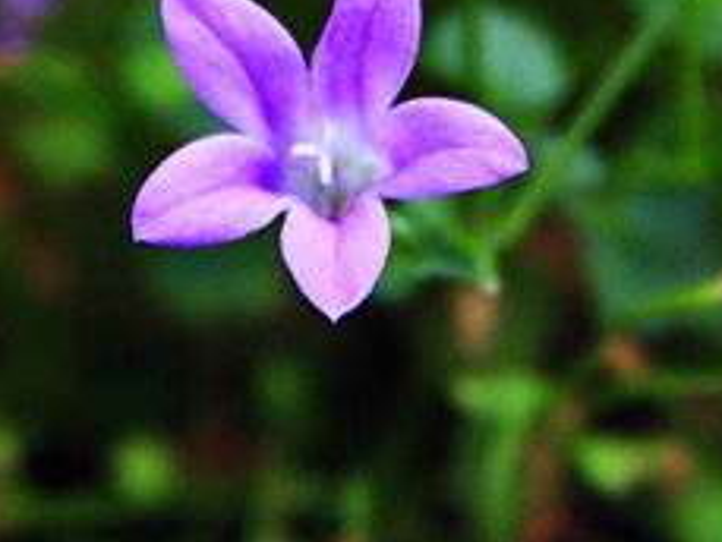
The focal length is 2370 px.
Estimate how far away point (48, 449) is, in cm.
26.3
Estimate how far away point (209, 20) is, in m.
0.167
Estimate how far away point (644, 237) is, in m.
0.220
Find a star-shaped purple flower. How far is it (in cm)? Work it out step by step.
Position in the image: (313, 130)
Endpoints: (143, 184), (490, 115)
Apparent size = √((490 - 143)² + (184 - 115)²) = 354 px
Actual size ≈ 2.5 cm
Depth = focal length × actual size / apparent size = 2370 × 2.5 / 354 = 16.7 cm
